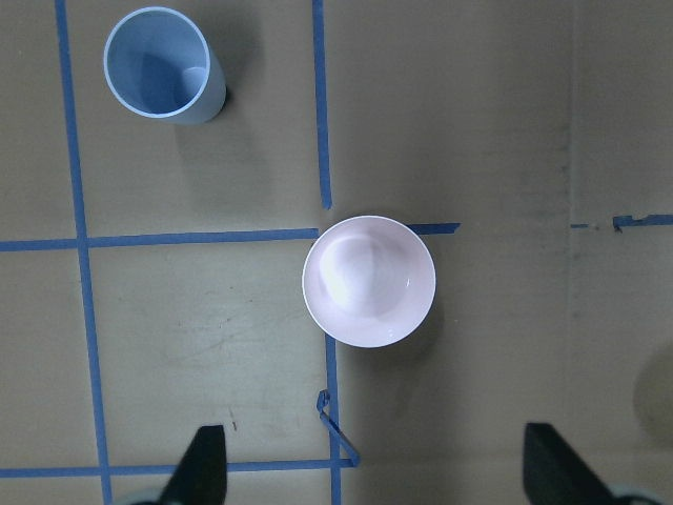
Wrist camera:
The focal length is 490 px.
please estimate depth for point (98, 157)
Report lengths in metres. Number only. 0.465
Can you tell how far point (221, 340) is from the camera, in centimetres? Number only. 48.5
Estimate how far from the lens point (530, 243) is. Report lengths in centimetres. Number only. 47.3
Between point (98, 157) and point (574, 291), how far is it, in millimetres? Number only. 480
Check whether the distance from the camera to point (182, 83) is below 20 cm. No.
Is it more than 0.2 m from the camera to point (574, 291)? Yes.
